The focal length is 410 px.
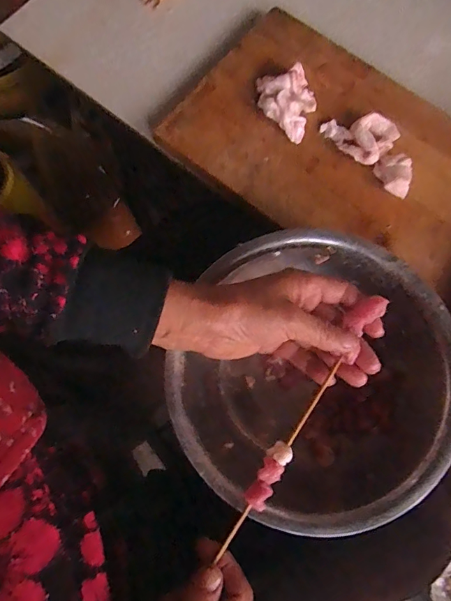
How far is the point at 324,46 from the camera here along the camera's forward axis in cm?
43.9

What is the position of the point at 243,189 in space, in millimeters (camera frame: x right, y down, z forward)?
(18, -109, 403)

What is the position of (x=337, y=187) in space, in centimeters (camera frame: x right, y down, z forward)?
(11.0, -11.1, 40.1)

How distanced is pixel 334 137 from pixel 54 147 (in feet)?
1.540

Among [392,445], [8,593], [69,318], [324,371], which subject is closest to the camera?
[8,593]

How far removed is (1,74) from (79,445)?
60.2 centimetres

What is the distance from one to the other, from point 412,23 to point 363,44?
5.7 cm

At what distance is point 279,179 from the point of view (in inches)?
15.99

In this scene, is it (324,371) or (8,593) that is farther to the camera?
(324,371)

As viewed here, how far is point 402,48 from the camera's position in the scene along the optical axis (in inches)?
18.30

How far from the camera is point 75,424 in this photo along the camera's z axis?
13.31 inches

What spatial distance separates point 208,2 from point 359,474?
0.524 metres

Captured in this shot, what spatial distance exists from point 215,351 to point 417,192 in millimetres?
261

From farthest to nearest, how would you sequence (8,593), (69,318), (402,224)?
1. (402,224)
2. (69,318)
3. (8,593)

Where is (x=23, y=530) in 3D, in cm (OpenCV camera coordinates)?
(-11.2, 12.8, 22.7)

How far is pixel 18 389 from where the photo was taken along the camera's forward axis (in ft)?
0.785

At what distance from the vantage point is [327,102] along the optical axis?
421 mm

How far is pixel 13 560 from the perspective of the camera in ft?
0.711

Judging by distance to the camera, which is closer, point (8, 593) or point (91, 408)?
point (8, 593)

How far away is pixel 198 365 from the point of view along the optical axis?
14.87 inches

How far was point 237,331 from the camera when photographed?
27.7cm

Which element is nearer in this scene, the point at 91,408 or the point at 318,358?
the point at 318,358

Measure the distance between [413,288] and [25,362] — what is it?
1.028 feet
